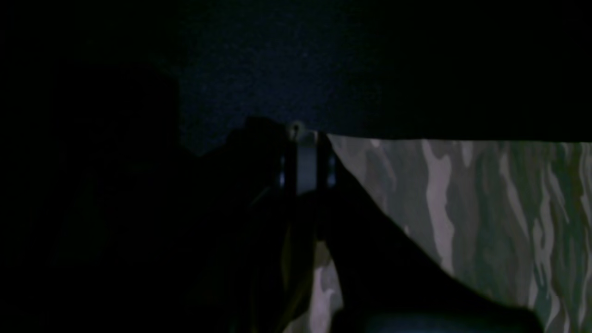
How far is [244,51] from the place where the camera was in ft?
0.393

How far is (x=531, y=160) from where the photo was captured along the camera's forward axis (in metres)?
0.163

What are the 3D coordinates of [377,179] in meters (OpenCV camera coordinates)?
(0.039, 0.005, 0.130)

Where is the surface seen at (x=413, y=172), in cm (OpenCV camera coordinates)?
(6.1, 0.2, 13.6)

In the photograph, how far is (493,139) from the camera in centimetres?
15.5

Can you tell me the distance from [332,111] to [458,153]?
0.260 feet

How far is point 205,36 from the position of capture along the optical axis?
0.115 meters

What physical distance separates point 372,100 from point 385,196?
2.03 inches

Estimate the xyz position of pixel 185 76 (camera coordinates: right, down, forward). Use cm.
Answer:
(-5.1, -4.1, 11.1)

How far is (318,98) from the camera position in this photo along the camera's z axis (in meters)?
0.127

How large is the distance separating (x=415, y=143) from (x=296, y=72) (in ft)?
0.245

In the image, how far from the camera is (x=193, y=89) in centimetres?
11.1

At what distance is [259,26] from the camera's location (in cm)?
12.4

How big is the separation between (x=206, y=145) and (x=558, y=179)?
0.759 feet

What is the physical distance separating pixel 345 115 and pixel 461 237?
0.093 metres

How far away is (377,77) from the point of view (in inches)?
5.44

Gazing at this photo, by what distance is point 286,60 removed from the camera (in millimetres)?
125

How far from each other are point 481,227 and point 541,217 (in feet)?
0.182
